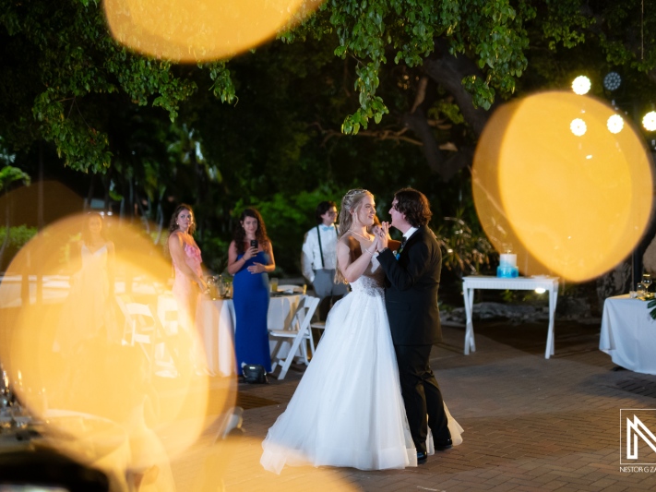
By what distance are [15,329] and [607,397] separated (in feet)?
35.1

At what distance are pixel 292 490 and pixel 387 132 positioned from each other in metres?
17.1

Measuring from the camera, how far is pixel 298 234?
2961 cm

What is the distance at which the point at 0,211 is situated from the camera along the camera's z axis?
3669 cm

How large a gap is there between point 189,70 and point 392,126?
319 inches

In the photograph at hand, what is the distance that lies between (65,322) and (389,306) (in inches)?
198

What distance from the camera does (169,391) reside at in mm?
9196

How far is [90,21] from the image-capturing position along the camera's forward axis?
8966mm

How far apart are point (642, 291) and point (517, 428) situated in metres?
4.00

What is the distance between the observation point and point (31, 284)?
999 inches

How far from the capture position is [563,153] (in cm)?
1788

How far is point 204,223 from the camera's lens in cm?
3282

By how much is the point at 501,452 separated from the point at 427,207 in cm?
210

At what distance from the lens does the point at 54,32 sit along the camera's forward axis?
9385 mm

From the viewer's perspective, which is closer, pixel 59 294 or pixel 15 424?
pixel 15 424

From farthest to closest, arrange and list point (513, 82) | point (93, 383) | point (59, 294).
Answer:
point (59, 294), point (513, 82), point (93, 383)

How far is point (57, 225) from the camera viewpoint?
37.4 m

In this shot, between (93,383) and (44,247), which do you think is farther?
(44,247)

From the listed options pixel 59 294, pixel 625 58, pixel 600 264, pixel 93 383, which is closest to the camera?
pixel 93 383

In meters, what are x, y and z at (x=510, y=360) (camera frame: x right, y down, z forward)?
(2.60, 1.63, 11.39)

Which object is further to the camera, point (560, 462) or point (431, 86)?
point (431, 86)

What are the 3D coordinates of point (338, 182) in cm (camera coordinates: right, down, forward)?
(36, -227, 2844)

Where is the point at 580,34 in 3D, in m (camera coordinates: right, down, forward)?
(4.41, -3.69, 13.96)
